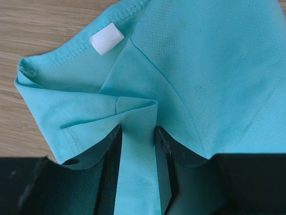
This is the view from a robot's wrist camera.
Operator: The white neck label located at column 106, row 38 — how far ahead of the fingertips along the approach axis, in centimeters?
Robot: Around 4.4 cm forward.
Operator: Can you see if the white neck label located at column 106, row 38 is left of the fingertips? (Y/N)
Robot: Y
